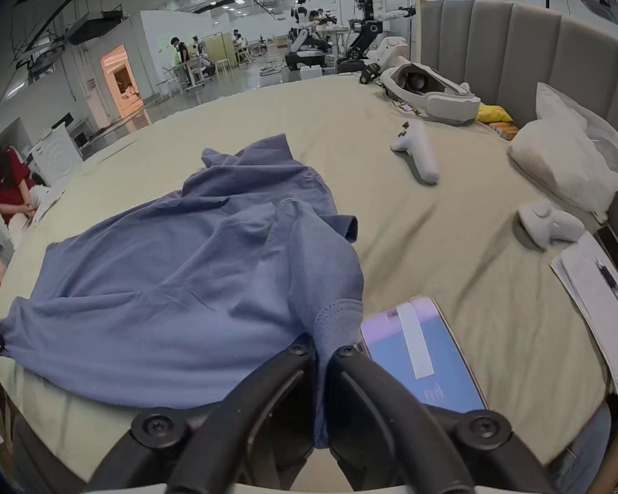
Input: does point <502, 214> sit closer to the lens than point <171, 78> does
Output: yes
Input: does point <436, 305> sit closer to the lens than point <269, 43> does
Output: yes
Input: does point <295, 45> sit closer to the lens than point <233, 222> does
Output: no
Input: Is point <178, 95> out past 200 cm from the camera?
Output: yes
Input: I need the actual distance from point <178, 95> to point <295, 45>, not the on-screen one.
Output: 301 cm
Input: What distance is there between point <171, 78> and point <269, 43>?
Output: 279 cm
